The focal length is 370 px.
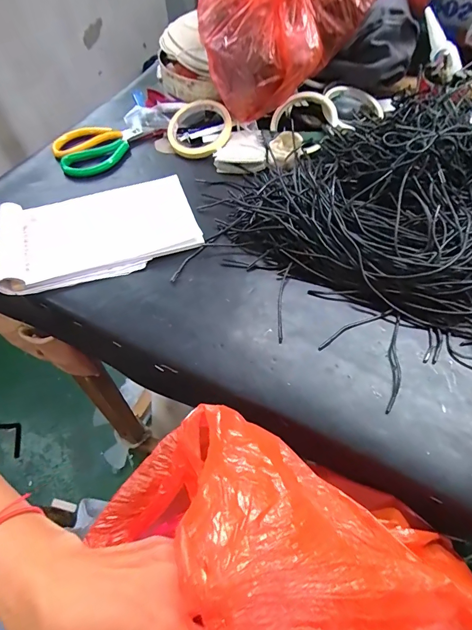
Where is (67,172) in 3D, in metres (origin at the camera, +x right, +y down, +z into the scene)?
(-0.232, -0.195, 0.508)

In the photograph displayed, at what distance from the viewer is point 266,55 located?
0.457 m

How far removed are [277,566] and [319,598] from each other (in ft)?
0.113

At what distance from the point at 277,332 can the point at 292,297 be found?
4.8 centimetres

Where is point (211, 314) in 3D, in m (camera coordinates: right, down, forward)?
(-0.025, 0.000, 0.382)

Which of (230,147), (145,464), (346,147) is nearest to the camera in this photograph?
(145,464)

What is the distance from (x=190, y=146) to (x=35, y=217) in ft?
0.761

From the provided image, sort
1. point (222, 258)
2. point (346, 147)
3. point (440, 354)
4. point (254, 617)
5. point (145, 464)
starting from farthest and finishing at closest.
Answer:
point (346, 147) → point (222, 258) → point (440, 354) → point (145, 464) → point (254, 617)

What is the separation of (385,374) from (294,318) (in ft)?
0.331

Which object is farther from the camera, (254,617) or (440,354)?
(440,354)

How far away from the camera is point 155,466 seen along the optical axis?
0.283m

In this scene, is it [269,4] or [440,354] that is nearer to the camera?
[440,354]

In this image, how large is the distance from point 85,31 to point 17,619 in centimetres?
159.7

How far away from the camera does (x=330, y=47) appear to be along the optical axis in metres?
0.491

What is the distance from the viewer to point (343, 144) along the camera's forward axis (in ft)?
1.561

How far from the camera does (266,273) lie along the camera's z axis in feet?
1.348

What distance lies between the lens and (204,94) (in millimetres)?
550

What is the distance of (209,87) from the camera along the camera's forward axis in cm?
54.2

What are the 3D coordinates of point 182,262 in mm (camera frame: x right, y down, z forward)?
(-61, -60, 422)

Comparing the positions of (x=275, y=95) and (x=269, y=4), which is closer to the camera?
(x=269, y=4)

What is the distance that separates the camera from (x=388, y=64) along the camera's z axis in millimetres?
519

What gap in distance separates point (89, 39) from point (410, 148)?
1422 millimetres

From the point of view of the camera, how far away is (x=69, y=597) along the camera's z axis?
18.7cm
